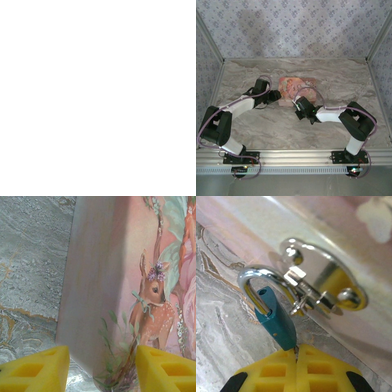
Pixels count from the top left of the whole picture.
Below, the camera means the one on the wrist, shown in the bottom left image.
| range to the pink box located at x=143, y=277 from gripper tips | 5 cm |
